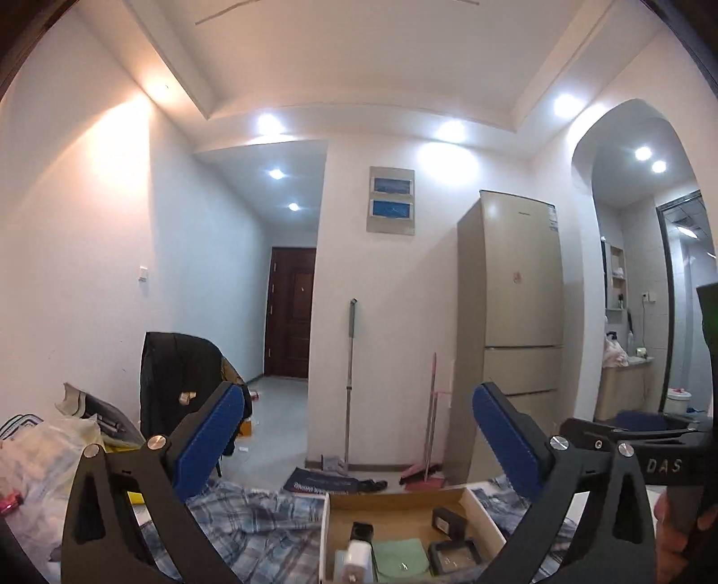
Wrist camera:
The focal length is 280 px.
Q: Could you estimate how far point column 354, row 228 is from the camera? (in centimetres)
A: 180
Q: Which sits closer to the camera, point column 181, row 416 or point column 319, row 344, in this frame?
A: point column 181, row 416
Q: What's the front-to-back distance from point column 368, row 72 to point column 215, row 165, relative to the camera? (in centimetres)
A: 90
